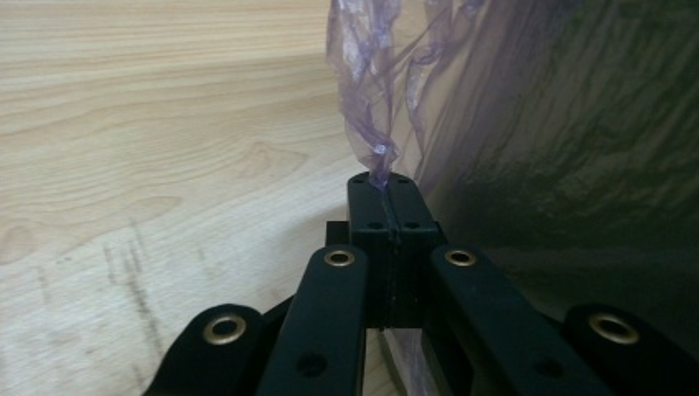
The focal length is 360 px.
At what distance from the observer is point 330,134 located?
0.670ft

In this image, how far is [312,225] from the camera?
169mm

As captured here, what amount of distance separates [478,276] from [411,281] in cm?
2.0

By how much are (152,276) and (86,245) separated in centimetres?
2.8

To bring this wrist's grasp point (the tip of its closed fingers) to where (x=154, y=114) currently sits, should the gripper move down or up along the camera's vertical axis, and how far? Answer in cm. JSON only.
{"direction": "up", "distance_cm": 4.9}

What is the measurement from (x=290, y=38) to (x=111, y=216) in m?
0.165

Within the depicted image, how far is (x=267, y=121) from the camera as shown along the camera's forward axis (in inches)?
7.74

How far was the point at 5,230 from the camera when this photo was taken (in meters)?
0.131

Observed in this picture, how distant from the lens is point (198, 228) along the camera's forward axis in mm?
153

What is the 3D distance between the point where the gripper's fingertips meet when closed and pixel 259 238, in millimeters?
67

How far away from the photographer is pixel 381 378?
0.436ft

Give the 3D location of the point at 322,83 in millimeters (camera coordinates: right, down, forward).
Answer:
(-17, -73, 227)

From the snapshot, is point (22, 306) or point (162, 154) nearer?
point (22, 306)

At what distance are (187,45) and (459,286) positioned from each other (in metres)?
0.216

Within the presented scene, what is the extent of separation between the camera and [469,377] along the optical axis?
66 mm

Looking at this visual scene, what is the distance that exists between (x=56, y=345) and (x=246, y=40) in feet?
0.626

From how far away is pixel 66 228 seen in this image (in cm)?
13.8

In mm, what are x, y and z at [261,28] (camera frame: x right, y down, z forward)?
(-60, -115, 242)

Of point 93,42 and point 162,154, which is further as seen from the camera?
point 93,42

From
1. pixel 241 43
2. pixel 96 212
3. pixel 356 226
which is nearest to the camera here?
pixel 356 226

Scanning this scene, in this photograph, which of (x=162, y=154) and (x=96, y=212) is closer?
(x=96, y=212)

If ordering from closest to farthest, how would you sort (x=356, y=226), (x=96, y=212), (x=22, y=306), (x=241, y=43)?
(x=356, y=226) < (x=22, y=306) < (x=96, y=212) < (x=241, y=43)

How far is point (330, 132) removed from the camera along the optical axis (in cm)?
20.5

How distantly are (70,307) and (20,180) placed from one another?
60mm

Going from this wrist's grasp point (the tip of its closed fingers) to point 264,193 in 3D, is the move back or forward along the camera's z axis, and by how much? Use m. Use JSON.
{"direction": "forward", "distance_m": 0.057}

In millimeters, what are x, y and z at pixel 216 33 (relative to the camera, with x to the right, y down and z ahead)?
(-84, -104, 225)

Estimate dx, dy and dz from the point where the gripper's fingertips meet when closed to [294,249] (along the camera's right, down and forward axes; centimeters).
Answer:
(-3.4, 1.6, 4.6)
